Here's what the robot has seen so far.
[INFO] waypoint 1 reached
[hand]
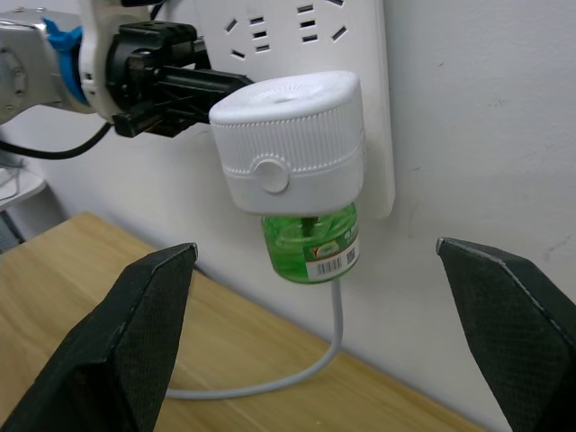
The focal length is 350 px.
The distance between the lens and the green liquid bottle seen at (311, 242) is 15.1 cm.
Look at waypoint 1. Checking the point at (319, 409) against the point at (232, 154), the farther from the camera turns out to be the point at (319, 409).
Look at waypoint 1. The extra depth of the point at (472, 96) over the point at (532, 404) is 9.8 cm.
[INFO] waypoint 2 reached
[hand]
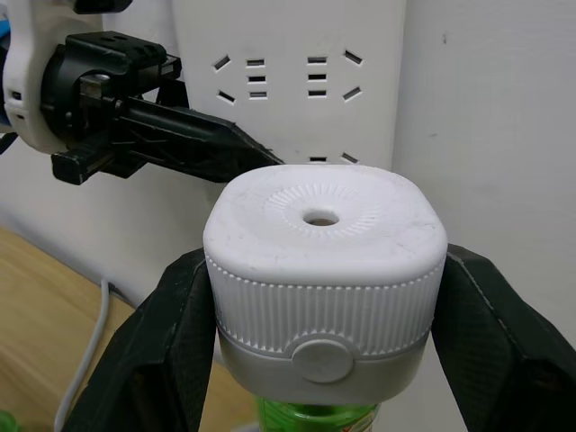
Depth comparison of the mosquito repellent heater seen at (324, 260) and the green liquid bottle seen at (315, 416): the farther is the green liquid bottle.
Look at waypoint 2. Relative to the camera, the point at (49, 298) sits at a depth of 39.4 cm.
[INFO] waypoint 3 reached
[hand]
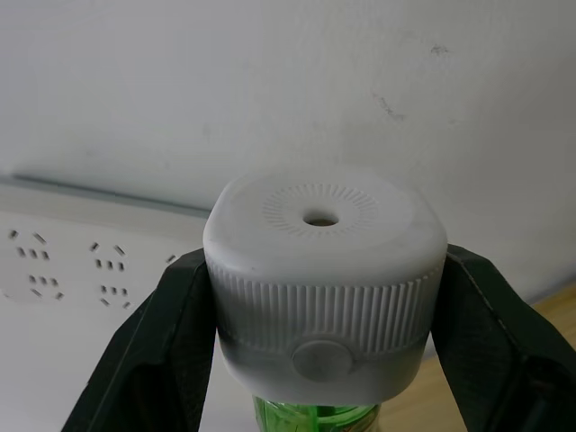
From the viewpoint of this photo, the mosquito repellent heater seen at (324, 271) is 6.7 cm away.
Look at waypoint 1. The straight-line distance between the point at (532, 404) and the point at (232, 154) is 10.8 cm.
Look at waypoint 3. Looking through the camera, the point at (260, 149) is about 16.3 cm away.
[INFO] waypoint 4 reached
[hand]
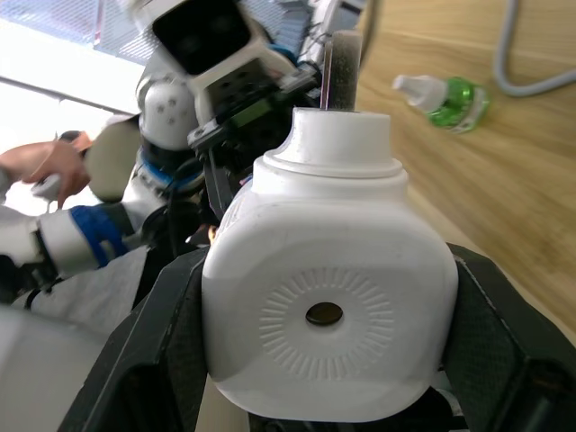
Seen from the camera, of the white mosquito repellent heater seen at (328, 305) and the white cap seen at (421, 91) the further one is the white cap.
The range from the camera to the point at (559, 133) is 24.7 cm.
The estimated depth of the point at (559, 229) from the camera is 23.6 cm.
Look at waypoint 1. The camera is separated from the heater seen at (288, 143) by 11.8 cm.
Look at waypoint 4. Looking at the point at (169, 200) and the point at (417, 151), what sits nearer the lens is the point at (169, 200).
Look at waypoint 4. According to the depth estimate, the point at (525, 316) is 6.2 cm from the camera.
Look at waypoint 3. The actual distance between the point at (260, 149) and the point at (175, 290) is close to 10.1 cm.
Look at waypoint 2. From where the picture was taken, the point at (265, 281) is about 6.8 cm away.
